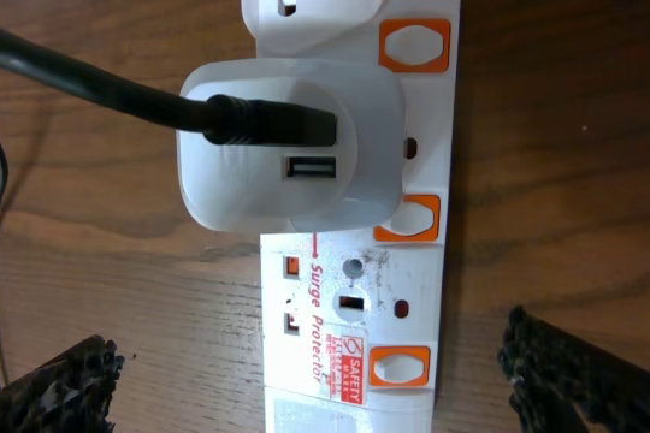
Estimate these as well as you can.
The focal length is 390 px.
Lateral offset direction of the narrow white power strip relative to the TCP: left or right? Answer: right
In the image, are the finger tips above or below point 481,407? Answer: above
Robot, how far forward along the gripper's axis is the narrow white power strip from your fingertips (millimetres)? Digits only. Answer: 43
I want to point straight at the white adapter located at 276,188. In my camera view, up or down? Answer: up
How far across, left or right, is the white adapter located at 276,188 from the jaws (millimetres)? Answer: left by 4
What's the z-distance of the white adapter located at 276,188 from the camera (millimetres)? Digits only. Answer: 104
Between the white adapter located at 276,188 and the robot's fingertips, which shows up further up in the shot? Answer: the white adapter located at 276,188
